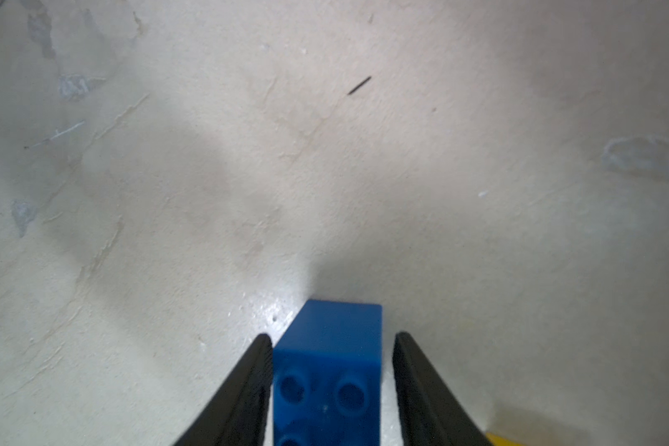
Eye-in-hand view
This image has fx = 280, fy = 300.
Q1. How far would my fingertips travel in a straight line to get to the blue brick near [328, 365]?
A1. 16 millimeters

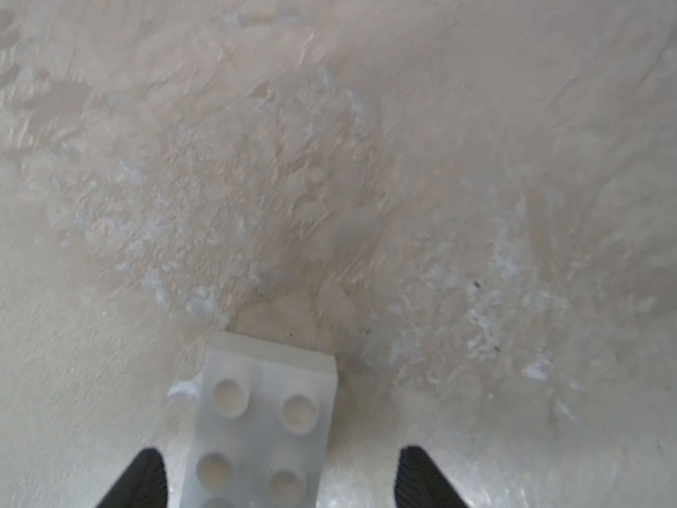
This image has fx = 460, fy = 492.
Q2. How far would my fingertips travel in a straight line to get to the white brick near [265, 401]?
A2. 17 millimeters

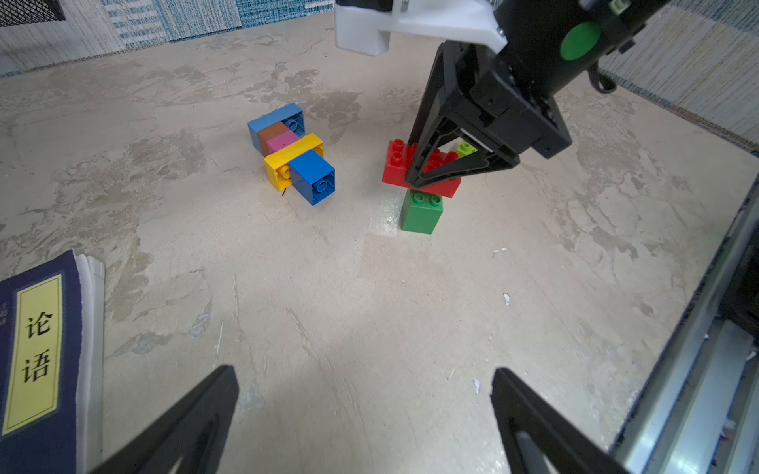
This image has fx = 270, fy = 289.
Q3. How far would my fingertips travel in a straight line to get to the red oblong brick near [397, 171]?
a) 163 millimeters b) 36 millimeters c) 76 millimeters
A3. a

